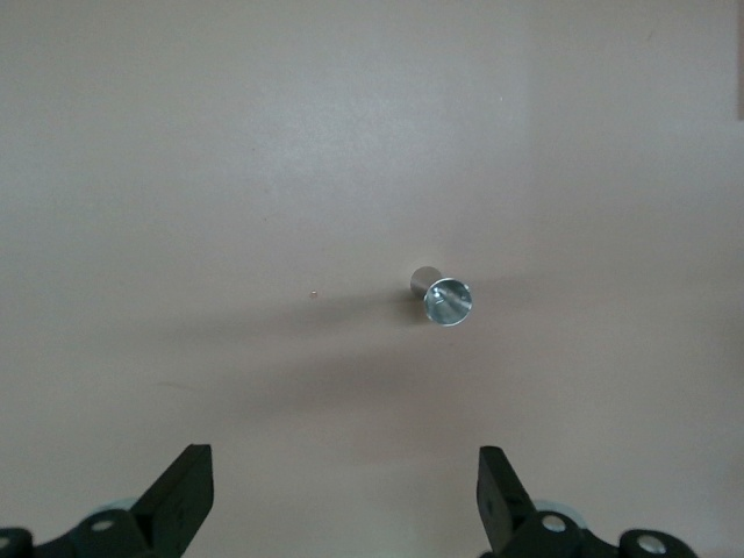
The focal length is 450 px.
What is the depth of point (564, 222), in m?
0.558
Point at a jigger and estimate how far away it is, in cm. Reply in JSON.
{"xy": [448, 301], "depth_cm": 44.9}
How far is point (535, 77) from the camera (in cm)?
52.6
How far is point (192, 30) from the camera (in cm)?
48.4
